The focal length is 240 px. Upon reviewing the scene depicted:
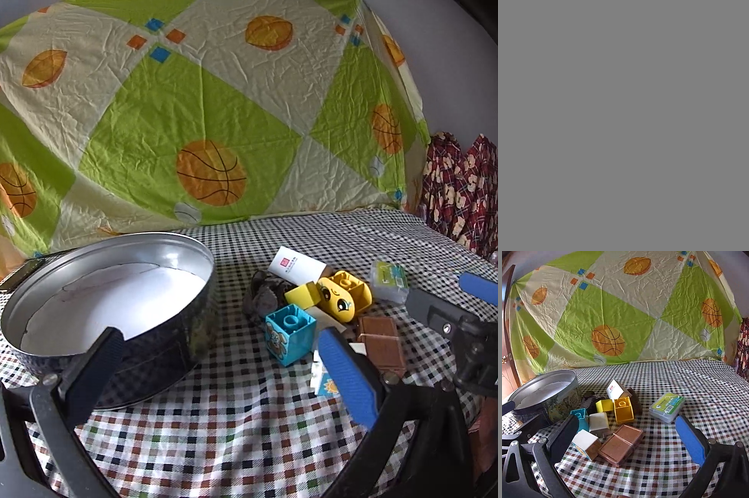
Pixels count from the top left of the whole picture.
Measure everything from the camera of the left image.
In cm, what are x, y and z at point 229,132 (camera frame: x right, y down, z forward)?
(-3.8, -25.8, 47.1)

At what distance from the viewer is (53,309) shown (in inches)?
9.39

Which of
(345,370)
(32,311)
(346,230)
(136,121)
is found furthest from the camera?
(346,230)

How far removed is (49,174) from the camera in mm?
386

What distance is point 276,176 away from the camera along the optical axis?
54.2 cm

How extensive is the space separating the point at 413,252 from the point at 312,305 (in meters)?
0.318

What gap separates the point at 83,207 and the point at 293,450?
1.946ft

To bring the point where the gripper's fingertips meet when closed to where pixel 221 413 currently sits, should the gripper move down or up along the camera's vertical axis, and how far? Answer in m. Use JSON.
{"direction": "down", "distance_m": 0.080}

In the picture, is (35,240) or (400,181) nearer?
(35,240)

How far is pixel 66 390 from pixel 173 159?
48.9 cm

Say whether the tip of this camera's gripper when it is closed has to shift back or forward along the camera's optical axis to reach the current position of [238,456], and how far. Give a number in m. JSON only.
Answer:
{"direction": "back", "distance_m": 0.021}

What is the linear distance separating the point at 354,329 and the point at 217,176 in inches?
16.37

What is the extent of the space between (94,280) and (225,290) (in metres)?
0.213

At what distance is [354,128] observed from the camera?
539 mm

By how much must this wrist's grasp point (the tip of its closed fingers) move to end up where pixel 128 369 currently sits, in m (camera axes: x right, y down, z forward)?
(-0.066, 0.042, 0.005)

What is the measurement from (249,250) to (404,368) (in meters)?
0.321

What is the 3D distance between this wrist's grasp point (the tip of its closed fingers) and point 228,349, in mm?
95

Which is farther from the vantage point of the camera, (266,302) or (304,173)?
(304,173)

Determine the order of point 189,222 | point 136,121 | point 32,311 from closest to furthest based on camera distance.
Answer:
point 32,311 < point 136,121 < point 189,222

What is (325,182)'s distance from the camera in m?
0.580

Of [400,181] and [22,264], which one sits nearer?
[22,264]

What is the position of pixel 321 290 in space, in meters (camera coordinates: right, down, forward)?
(0.083, 0.046, 0.255)

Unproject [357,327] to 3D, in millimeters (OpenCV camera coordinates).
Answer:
(119, 81, 222)

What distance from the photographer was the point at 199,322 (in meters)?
0.183

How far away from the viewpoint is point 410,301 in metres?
0.117

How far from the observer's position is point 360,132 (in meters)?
0.546

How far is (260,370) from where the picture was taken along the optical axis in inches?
7.21
